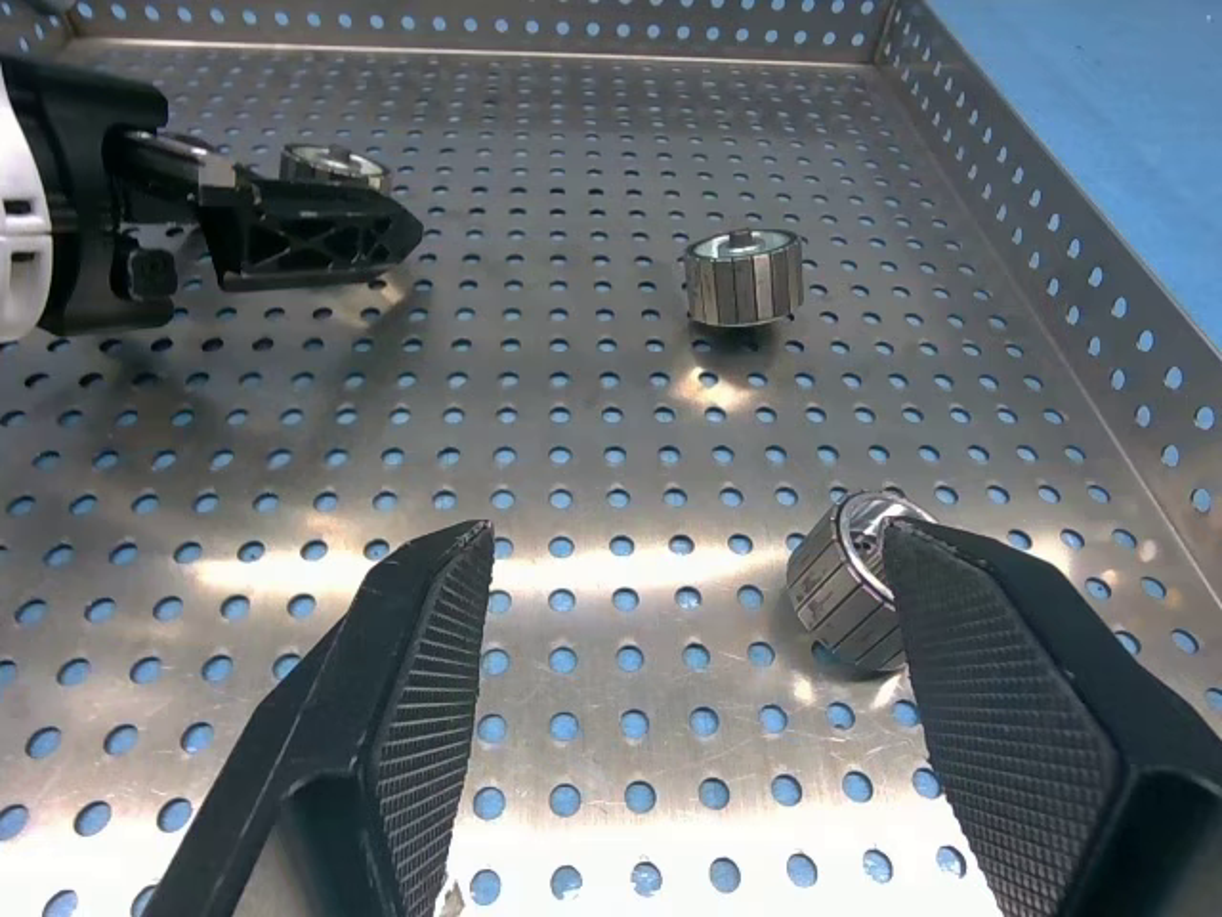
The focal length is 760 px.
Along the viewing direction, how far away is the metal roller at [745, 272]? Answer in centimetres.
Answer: Maybe 23.4 centimetres.
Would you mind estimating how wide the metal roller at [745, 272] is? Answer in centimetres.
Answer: Looks like 3.6 centimetres.
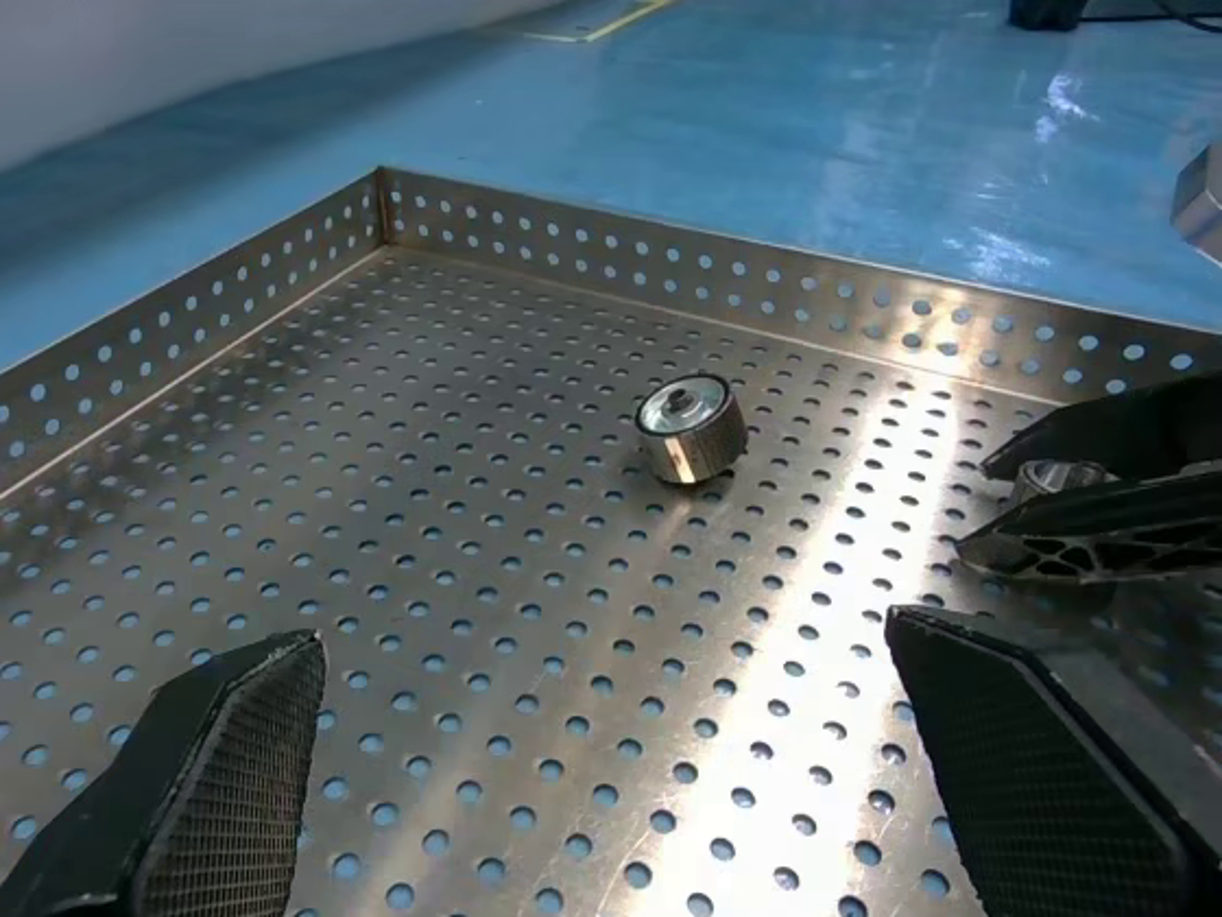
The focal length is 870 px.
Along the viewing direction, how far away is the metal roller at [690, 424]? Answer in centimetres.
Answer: Maybe 28.4 centimetres.
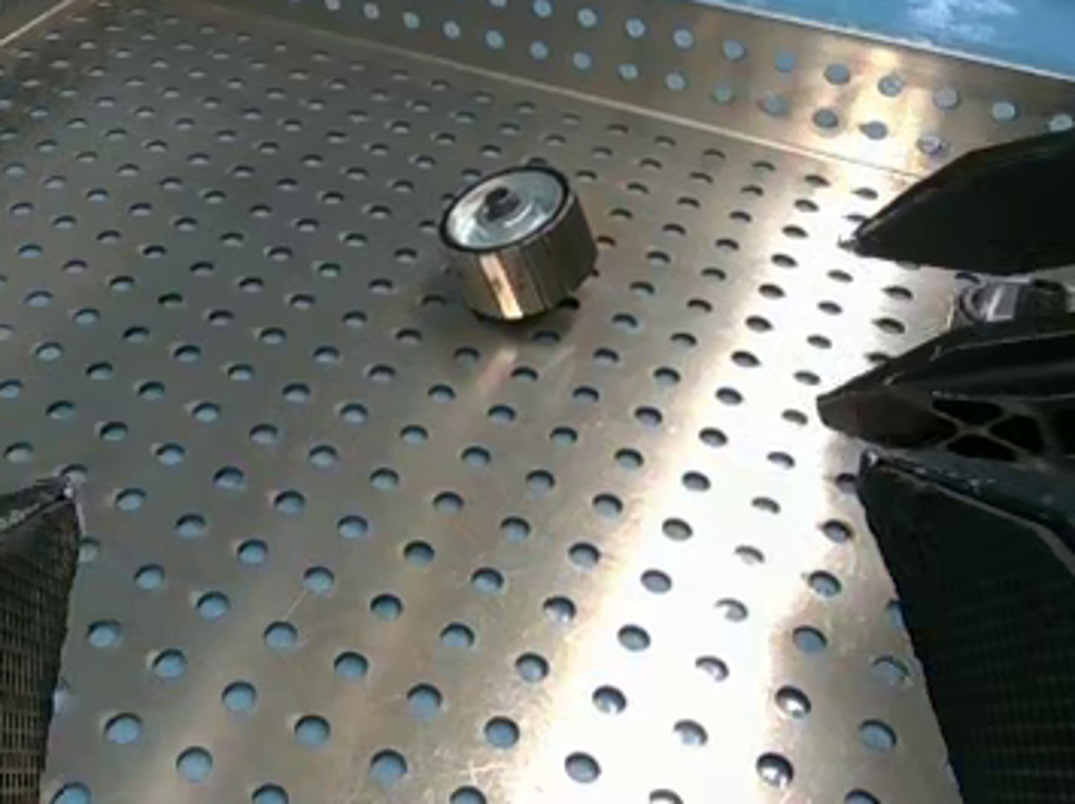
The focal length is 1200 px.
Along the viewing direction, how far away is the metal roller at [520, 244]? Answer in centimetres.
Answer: Maybe 29.2 centimetres.
